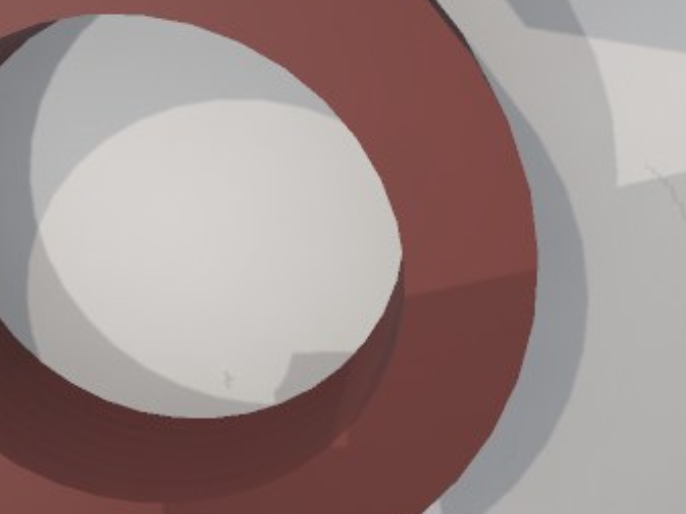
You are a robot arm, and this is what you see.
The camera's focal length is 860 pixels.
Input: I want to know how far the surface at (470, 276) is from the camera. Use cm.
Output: 12.2 cm.
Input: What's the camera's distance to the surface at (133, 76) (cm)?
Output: 13.9 cm.
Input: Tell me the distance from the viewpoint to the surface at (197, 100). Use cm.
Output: 13.9 cm.
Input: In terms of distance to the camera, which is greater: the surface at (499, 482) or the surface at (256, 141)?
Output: The surface at (499, 482).
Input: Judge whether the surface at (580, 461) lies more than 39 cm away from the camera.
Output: No.
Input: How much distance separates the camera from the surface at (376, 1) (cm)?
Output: 10.8 cm.
